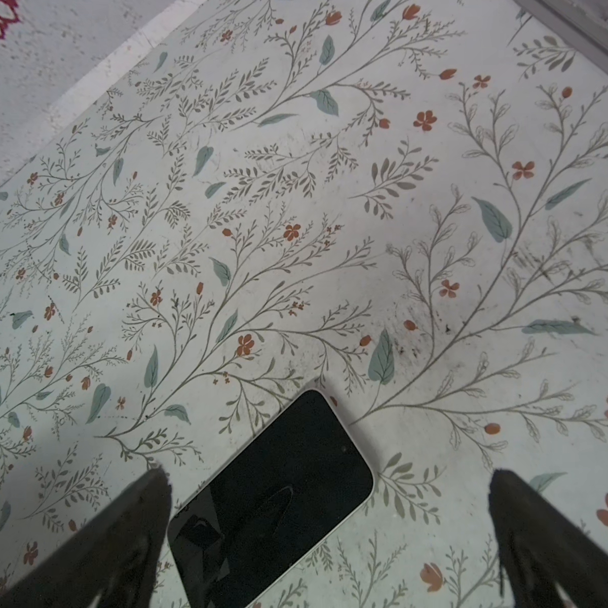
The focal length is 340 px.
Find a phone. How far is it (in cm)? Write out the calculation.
Position in the image: (296, 482)
Opposite edges: (183, 583), (348, 433)
Size in the image = √((348 - 183)² + (583 - 433)²) = 223 px
Actual size ≈ 14.9 cm
Distance from the camera = focal length × actual size / size in the image = 340 × 14.9 / 223 = 22.7 cm
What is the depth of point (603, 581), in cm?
6.0
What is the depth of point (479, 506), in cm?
18.5
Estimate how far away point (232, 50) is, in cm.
36.2
